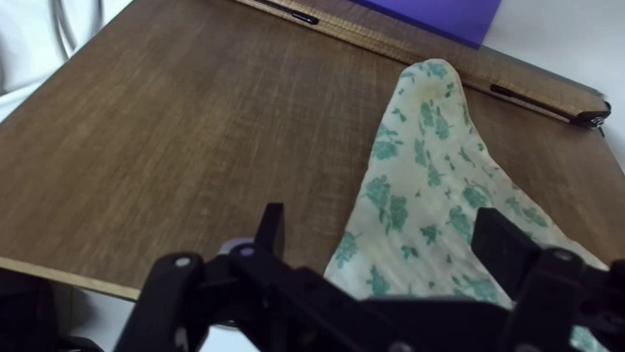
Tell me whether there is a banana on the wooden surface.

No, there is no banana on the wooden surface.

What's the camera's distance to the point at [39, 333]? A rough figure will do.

~49 centimetres

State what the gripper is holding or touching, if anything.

The gripper doesn't appear to be holding anything, though its fingers are over the patterned cloth and the wooden surface.

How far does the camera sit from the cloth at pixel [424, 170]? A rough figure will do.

~18 centimetres

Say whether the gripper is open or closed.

It is open.

